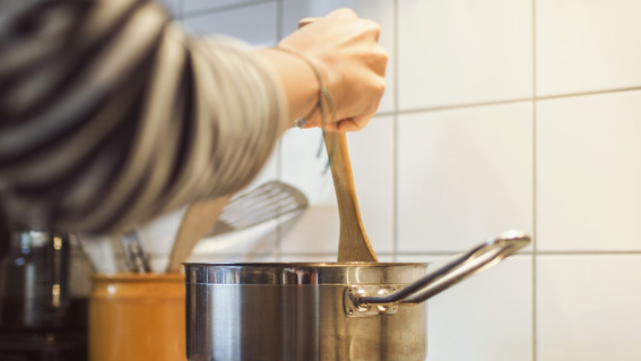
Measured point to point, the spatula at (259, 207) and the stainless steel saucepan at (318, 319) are 38.9 centimetres apart.
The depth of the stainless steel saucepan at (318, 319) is 89.9 centimetres.
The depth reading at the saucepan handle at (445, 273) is 82.5 centimetres.
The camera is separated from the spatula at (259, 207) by 127.7 centimetres.
